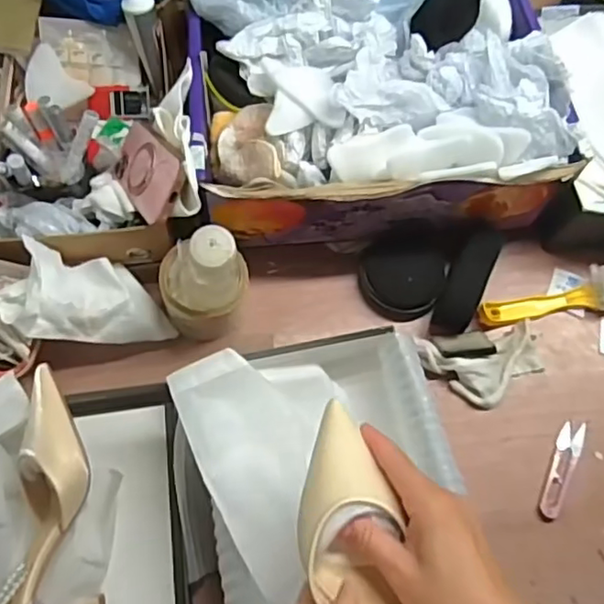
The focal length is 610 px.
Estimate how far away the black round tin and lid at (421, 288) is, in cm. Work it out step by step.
Edges: (357, 274), (491, 274)
Real size ≈ 14.8 cm
Size in pixels = 491 - 357 = 134 px
Depth = focal length × real size / size in pixels = 610 × 14.8 / 134 = 67.4 cm
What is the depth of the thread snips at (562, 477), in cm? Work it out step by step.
Edges: (574, 424), (545, 522)
Real size ≈ 10.1 cm
Size in pixels = √((574 - 545)² + (522 - 424)²) = 102 px
Depth = focal length × real size / size in pixels = 610 × 10.1 / 102 = 60.4 cm
